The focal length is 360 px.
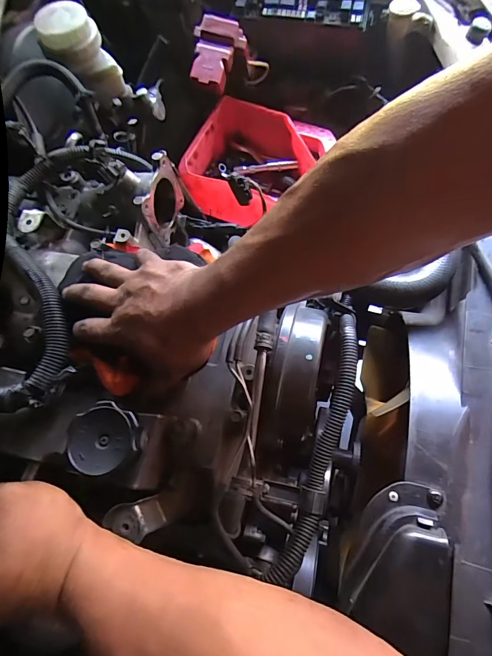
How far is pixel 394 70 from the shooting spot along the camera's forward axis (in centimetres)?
64.6

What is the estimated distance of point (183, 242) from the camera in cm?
55.5

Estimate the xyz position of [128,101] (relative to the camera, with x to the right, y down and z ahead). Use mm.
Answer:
(-186, -357, 595)

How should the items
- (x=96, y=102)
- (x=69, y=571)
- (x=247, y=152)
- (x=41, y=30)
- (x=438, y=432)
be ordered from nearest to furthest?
(x=69, y=571) < (x=438, y=432) < (x=41, y=30) < (x=96, y=102) < (x=247, y=152)

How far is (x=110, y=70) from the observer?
550mm

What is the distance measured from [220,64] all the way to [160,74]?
0.404 feet

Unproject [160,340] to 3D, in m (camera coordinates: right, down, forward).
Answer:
(-0.074, 0.011, 0.318)

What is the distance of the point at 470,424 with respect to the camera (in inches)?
13.97

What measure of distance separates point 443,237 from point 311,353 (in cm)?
18.0

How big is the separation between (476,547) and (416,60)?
738mm

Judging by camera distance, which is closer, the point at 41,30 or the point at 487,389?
the point at 487,389

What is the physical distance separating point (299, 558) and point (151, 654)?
192 mm

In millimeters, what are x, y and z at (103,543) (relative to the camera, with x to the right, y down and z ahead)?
(-91, 139, 230)

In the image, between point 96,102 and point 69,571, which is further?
point 96,102

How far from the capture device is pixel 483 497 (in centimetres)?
32.5

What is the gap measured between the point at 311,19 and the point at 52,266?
0.57 m

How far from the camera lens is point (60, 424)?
0.35 meters

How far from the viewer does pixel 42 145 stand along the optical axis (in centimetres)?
49.6

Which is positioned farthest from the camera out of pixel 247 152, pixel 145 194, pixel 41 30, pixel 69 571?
pixel 247 152

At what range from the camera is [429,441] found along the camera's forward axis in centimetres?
35.2

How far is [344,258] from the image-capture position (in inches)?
9.57

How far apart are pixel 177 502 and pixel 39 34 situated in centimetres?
61.5

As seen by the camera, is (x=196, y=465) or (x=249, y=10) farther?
(x=249, y=10)
